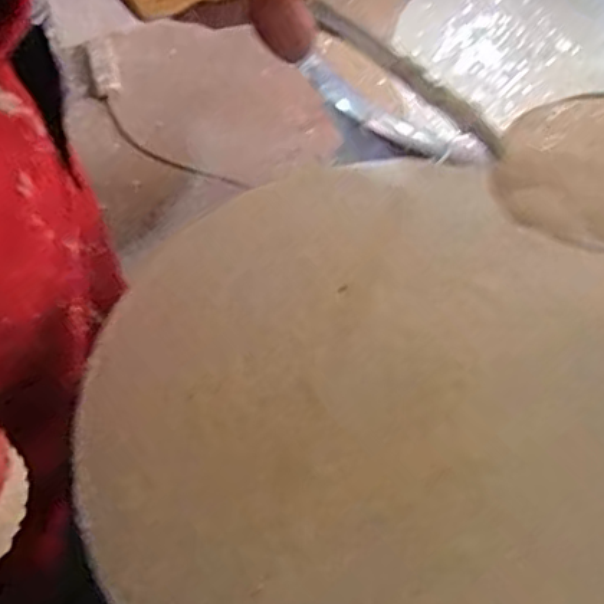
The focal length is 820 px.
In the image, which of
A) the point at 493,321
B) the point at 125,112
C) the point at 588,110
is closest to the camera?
the point at 588,110

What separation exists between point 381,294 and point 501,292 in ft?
0.243

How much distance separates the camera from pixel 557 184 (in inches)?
14.75

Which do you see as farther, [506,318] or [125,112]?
[125,112]

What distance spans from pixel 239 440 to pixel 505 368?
158 mm

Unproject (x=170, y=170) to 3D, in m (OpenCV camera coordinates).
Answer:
(-0.280, -0.282, 1.760)

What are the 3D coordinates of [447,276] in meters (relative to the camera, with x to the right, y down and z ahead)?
(0.093, -0.016, 0.518)

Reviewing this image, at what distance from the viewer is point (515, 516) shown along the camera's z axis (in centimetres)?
43.2

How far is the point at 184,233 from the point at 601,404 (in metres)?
0.283

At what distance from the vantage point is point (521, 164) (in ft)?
1.252

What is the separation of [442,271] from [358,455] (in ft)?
0.460

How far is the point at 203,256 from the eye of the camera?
21.12 inches

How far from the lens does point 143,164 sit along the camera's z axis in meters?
1.757

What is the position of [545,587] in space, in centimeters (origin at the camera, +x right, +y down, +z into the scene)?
(12.3, 14.4, 41.5)

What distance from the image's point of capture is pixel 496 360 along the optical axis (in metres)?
0.477

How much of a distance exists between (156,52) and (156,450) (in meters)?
1.593

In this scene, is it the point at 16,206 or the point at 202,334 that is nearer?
the point at 16,206

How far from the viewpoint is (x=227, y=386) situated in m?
0.481

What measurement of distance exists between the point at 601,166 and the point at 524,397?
145mm

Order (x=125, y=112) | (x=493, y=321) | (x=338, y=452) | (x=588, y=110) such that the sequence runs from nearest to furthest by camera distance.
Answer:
1. (x=588, y=110)
2. (x=338, y=452)
3. (x=493, y=321)
4. (x=125, y=112)

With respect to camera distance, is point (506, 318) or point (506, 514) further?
point (506, 318)

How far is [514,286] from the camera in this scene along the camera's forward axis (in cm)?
51.2

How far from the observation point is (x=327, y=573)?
413mm
